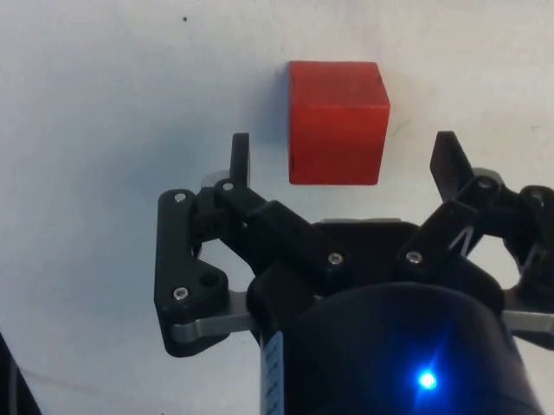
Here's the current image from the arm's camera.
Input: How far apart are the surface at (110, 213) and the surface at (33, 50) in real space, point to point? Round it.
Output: Looks like 12 centimeters.
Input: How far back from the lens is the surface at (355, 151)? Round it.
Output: Around 28 centimeters.
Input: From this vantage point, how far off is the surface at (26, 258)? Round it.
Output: Somewhere near 40 centimeters.
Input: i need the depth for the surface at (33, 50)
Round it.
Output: The surface at (33, 50) sits about 29 centimeters away.
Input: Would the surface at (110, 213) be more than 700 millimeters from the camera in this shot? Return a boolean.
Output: False
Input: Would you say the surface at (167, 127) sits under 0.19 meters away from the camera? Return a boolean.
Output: False
